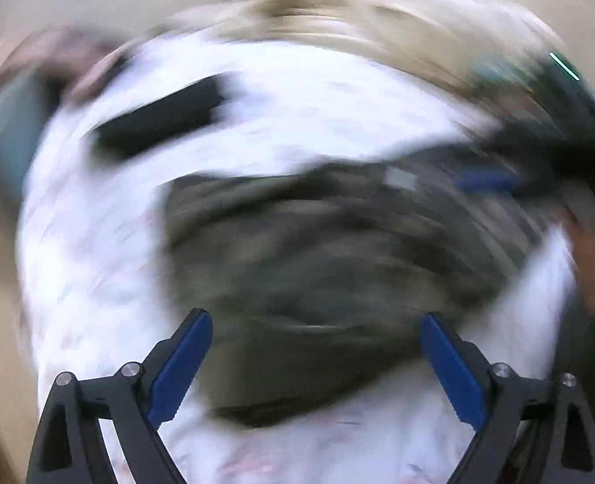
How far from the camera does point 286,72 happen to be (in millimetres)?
605

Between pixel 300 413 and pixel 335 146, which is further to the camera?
pixel 335 146

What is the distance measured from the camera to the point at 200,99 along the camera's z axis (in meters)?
0.437

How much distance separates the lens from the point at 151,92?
57.1 cm

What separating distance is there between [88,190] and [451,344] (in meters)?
0.510

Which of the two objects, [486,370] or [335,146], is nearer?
[486,370]

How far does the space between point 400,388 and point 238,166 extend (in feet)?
1.173

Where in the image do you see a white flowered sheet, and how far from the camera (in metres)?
(269, 100), 0.508 metres

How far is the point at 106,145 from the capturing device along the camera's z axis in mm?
367

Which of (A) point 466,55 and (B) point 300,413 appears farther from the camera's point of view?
(A) point 466,55

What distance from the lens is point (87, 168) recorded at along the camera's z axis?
383 millimetres

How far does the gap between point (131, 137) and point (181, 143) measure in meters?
0.094

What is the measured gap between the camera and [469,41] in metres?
0.421

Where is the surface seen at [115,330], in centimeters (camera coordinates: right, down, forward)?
(-19.8, 9.5, 23.5)

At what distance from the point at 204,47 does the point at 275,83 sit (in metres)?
0.527

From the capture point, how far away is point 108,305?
0.250 meters

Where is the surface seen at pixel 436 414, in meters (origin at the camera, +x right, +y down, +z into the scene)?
(0.133, 0.171, 0.201)

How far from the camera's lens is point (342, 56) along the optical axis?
2.313 ft
